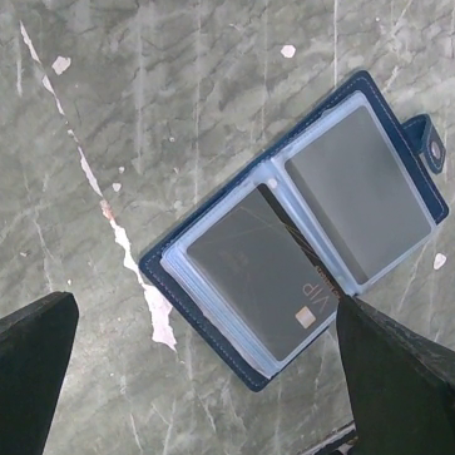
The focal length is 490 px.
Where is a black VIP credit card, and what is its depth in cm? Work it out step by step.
Pixel: (252, 256)
Opposite edges: (232, 306), (305, 243)
Apparent span = sqrt((305 - 232)^2 + (306 - 243)^2) = 96 px
True span: about 5.1 cm
Distance = focal length * true span / apparent span = 490 * 5.1 / 96 = 26.0 cm
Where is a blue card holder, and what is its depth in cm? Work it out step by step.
Pixel: (339, 199)
Opposite edges: (195, 327), (428, 117)
Apparent span = sqrt((428 - 195)^2 + (327 - 117)^2) = 314 px
True span: about 17.2 cm
Distance = focal length * true span / apparent span = 490 * 17.2 / 314 = 26.8 cm
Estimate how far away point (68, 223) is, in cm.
23.6
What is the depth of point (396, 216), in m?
0.275
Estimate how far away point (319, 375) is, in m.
0.298
